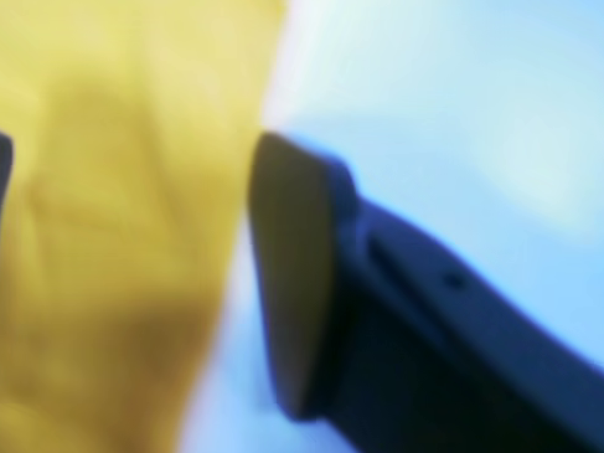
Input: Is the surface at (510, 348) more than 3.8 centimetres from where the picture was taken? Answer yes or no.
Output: yes
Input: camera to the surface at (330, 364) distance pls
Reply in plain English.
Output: From where the picture was taken, the surface at (330, 364) is about 9.1 centimetres away.
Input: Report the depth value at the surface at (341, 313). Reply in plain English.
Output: From the lens, the surface at (341, 313) is about 8.7 centimetres away.
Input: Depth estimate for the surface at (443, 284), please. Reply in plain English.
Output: The surface at (443, 284) sits 8.1 centimetres from the camera.
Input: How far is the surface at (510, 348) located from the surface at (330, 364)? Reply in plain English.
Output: The direct distance between the surface at (510, 348) and the surface at (330, 364) works out to 2.6 centimetres.
